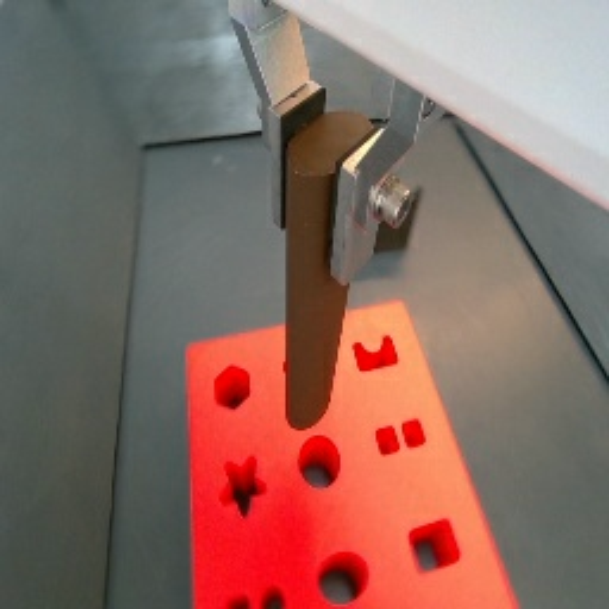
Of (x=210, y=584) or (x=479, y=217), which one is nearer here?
(x=210, y=584)

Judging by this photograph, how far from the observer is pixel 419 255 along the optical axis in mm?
497

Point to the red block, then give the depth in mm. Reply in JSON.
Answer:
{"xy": [465, 476], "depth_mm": 309}

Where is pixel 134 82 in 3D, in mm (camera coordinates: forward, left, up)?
(572, 252, 262)

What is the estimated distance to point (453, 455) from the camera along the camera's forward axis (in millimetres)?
318

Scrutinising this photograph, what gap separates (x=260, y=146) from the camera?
0.60m

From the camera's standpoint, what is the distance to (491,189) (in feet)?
1.86

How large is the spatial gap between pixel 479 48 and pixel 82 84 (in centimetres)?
59.0

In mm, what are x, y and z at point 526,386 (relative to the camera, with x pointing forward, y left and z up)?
(407, -253, -66)

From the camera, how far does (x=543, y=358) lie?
0.42 m

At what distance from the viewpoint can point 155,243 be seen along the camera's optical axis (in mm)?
496

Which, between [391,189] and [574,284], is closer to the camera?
[391,189]

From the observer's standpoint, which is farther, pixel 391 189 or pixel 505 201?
pixel 505 201

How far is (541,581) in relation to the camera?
0.32 metres

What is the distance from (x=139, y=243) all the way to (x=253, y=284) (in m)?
0.16

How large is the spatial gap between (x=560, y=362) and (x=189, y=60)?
1.976 ft

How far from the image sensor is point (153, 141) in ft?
1.94

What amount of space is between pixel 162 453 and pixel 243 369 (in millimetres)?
103
